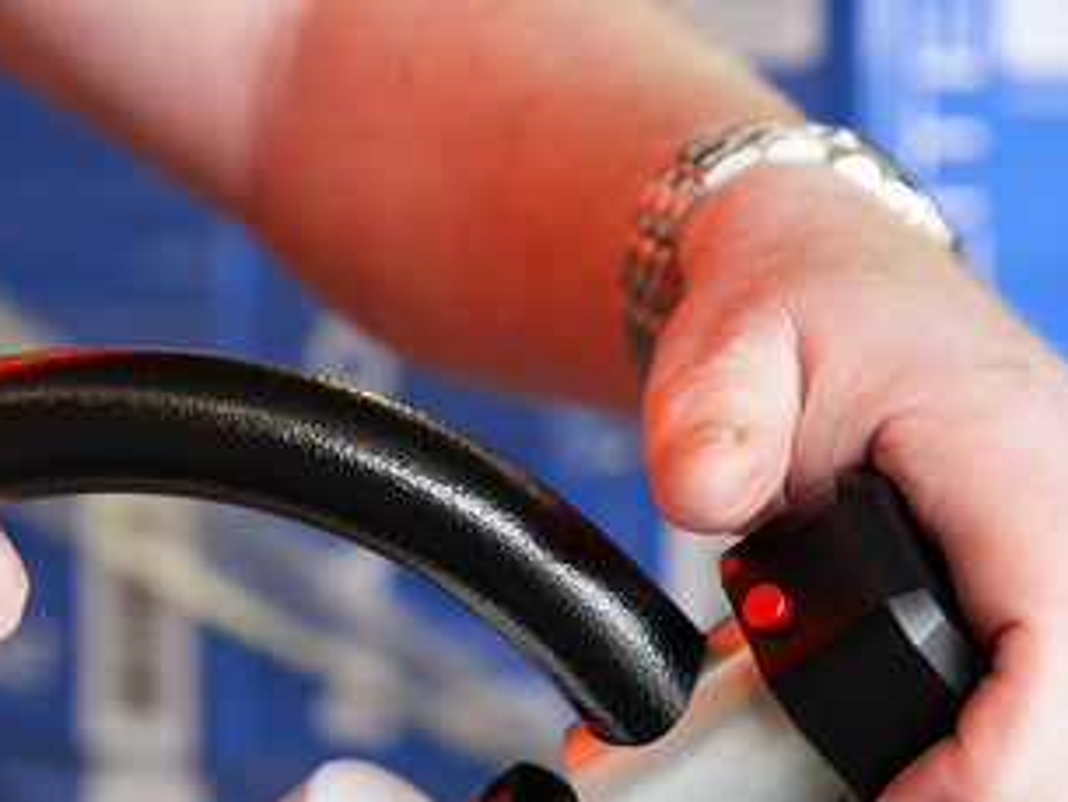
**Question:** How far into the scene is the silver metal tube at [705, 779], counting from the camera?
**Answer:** 30.0 in

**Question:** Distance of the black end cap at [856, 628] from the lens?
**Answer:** 29.0 in

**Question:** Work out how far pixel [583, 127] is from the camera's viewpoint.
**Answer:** 43.7 in

